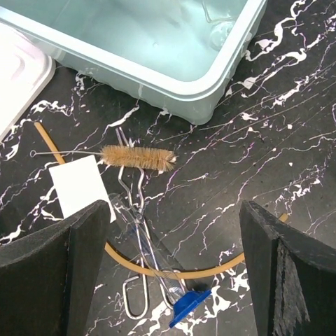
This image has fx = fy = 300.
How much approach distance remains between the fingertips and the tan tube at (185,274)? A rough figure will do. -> Roughly 2 in ahead of the tips.
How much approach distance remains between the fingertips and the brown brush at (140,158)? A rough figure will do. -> Roughly 7 in ahead of the tips.
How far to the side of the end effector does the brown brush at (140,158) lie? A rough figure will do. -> It comes to 2 in left.
